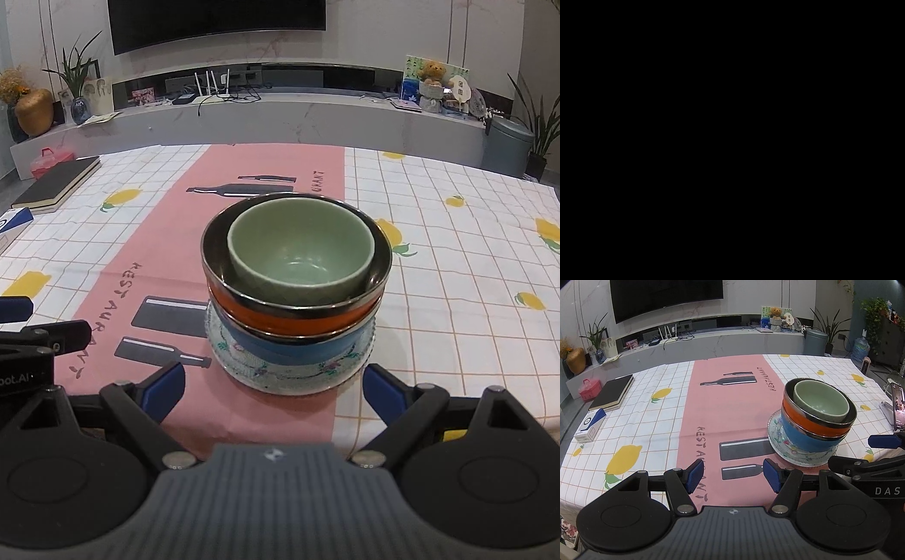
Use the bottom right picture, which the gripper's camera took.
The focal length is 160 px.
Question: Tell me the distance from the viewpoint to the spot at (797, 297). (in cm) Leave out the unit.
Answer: 136.2

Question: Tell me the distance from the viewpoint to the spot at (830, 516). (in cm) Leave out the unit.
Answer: 4.8

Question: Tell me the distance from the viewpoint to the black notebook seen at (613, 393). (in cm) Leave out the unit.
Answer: 44.9

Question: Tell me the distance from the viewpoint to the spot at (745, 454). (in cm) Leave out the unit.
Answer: 29.2

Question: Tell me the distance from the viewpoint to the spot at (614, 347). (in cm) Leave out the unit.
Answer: 135.0

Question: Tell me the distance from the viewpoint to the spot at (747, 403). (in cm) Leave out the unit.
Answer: 40.5

